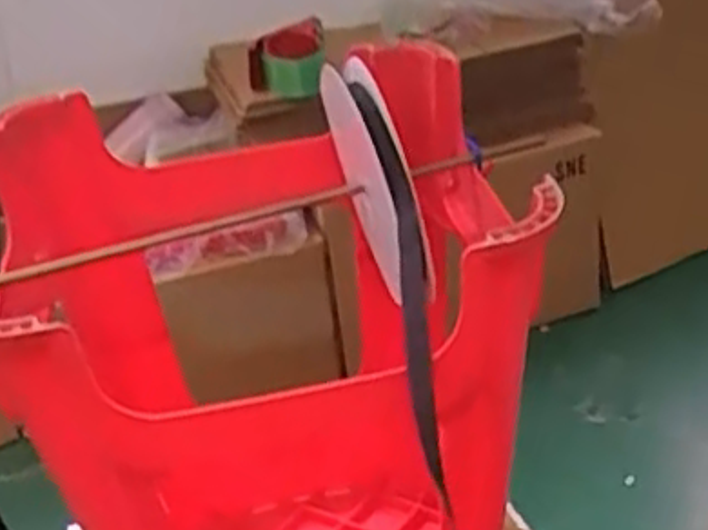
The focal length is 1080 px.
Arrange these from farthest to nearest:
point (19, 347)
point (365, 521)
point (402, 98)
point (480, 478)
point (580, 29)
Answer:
1. point (580, 29)
2. point (365, 521)
3. point (402, 98)
4. point (480, 478)
5. point (19, 347)

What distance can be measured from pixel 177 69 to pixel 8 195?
0.91 m

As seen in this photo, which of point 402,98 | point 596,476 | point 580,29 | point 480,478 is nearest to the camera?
point 480,478

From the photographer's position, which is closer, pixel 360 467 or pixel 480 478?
pixel 480 478

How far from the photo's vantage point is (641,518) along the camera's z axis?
1.50 meters

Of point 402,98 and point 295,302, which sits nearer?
point 402,98

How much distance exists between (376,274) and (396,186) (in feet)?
0.67

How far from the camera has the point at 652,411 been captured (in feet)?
5.54

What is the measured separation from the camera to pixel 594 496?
1.57 m

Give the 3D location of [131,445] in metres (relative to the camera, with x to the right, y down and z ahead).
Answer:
(-0.131, 0.107, 0.640)

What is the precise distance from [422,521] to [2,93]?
104.1 centimetres

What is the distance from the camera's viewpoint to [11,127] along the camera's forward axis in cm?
86.1

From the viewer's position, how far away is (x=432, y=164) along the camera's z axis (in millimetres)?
907

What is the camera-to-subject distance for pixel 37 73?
1.69 metres

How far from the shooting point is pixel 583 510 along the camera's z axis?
157.5 centimetres

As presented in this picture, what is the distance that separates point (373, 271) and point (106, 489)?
0.35 meters

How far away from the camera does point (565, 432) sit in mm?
1657

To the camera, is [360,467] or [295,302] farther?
[295,302]

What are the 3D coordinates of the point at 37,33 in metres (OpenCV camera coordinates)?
(-0.473, -0.344, 1.686)

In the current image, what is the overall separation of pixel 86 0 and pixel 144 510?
1.12m

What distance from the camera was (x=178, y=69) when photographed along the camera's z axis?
5.709 feet

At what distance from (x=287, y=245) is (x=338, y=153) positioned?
721 mm

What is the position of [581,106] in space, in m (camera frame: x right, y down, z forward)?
(0.363, -0.252, 1.730)
